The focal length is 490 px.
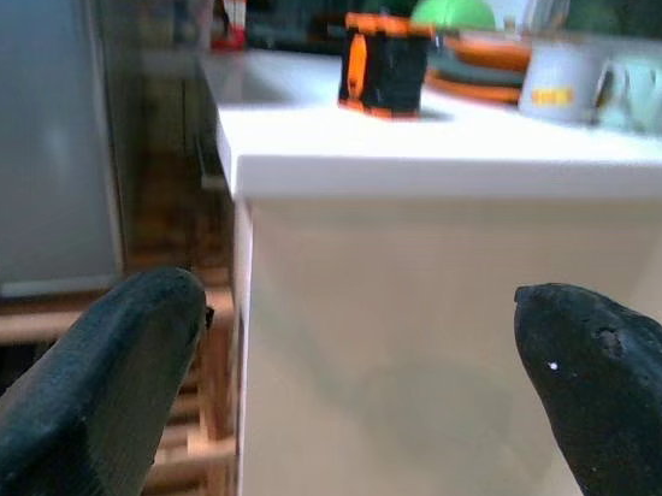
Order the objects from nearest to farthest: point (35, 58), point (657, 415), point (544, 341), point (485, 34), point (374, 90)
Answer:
point (657, 415), point (544, 341), point (35, 58), point (374, 90), point (485, 34)

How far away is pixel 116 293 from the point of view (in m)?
0.079

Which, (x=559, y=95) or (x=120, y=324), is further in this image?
(x=559, y=95)

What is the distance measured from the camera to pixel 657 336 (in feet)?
0.234

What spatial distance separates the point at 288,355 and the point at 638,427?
0.402 metres

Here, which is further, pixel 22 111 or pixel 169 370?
pixel 22 111

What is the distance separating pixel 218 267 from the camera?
0.491 m

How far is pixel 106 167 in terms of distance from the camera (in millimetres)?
372

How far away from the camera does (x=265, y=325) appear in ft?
1.405

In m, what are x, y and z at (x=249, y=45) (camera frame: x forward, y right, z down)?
(0.915, -0.153, -0.382)

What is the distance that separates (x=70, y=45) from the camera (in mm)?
326

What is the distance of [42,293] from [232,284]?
15.6 cm

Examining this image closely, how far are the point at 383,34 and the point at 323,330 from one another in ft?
0.902

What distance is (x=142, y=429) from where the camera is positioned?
0.239 ft

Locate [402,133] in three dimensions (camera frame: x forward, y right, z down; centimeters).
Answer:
(44.2, 6.5, -10.4)

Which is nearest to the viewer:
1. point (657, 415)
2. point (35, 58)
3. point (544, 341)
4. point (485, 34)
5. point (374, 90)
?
point (657, 415)

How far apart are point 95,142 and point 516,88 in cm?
52.3

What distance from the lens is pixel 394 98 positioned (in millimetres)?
469

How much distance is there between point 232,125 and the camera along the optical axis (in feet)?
1.337

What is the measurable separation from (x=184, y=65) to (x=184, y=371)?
78.3cm

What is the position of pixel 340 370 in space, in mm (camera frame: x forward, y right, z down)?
(479, 9, 119)

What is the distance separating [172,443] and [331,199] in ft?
1.115
